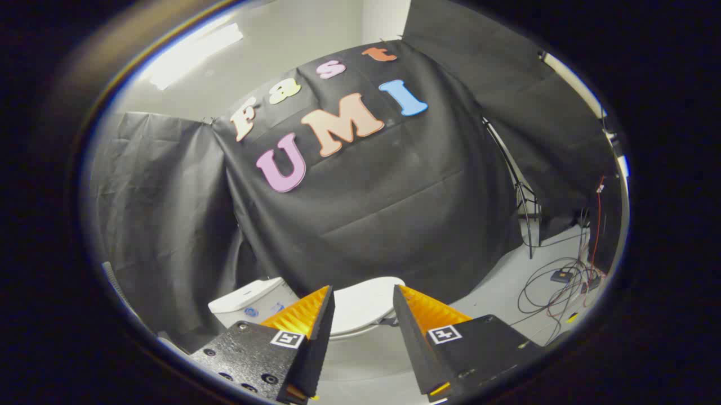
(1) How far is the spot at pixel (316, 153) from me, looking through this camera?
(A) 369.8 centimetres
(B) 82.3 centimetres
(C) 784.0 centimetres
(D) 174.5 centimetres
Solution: B
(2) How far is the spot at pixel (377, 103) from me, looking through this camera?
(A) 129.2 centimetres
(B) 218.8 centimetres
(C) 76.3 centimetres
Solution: C
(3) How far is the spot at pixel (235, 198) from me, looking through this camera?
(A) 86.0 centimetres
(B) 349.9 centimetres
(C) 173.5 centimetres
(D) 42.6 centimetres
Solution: A
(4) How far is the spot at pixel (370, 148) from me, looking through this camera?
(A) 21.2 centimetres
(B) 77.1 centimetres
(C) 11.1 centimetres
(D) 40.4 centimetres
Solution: B
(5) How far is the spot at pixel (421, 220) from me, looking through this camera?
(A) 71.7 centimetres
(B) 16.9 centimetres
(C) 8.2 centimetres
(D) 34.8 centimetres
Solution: A
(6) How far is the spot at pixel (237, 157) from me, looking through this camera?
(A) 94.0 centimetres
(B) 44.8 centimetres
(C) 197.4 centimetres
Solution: A
